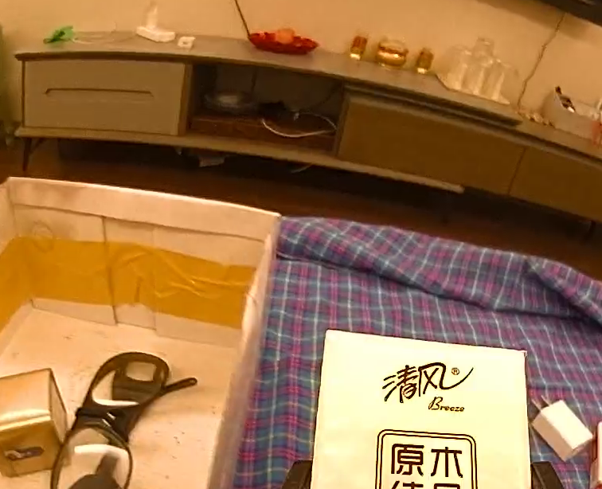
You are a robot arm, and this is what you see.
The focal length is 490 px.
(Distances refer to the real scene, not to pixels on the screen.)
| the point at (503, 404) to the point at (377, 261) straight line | 38.0 cm |
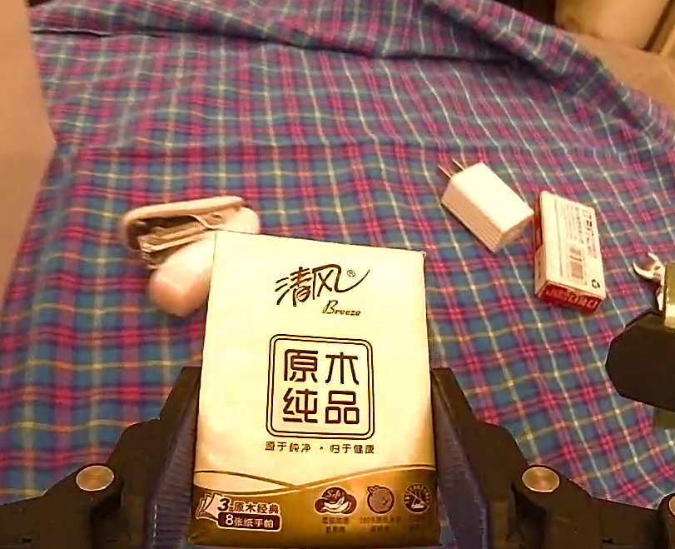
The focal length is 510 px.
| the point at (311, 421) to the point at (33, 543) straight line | 6.0 cm |
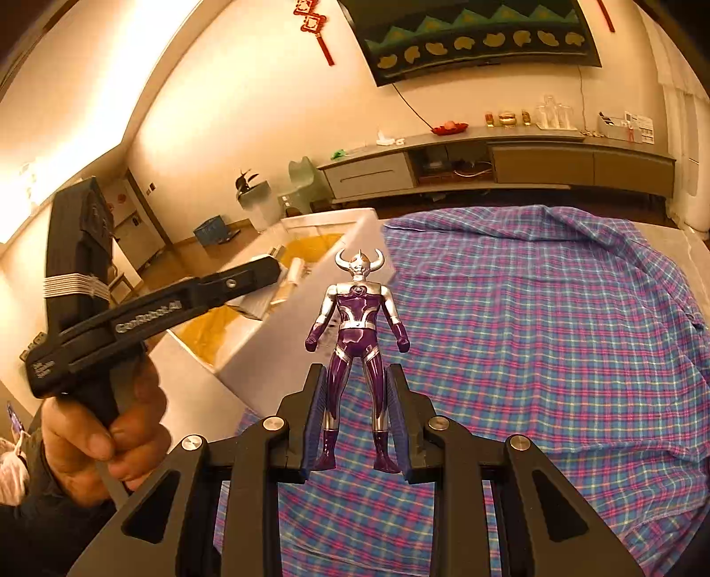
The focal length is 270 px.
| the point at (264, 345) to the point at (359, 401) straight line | 12.1 cm |
